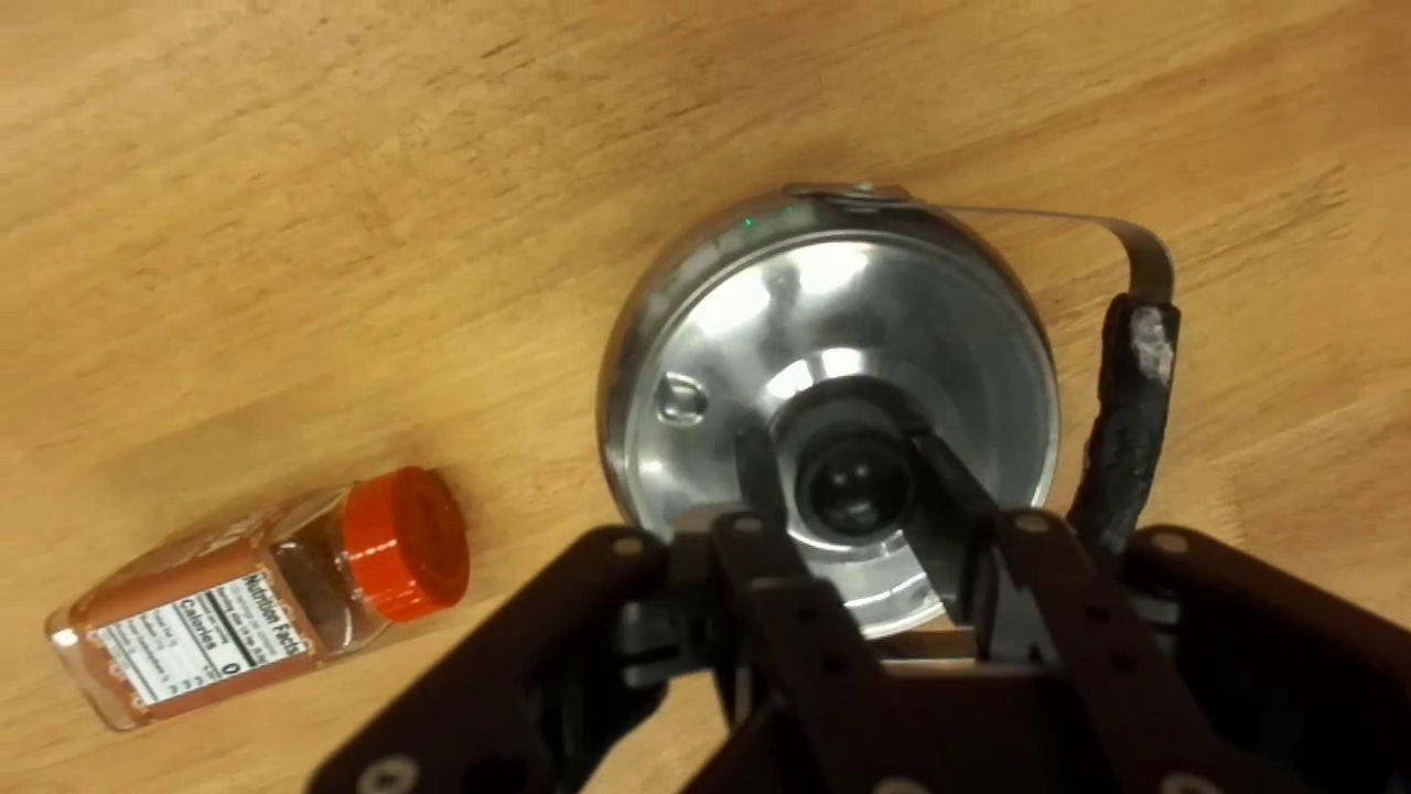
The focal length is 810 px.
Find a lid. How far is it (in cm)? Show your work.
Pixel: (404, 525)
Edge pixels: (383, 476), (429, 614)
Apparent span = √((429 − 383)² + (614 − 476)²) = 145 px
Actual span ≈ 4.1 cm
Distance from the camera = focal length × actual span / apparent span = 810 × 4.1 / 145 = 22.9 cm
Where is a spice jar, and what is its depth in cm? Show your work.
Pixel: (267, 597)
Edge pixels: (235, 522), (290, 676)
Apparent span = √((290 − 235)² + (676 − 522)²) = 164 px
Actual span ≈ 4.6 cm
Distance from the camera = focal length × actual span / apparent span = 810 × 4.6 / 164 = 22.7 cm
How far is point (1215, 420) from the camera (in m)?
0.256
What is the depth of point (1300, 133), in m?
0.231
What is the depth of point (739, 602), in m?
0.106
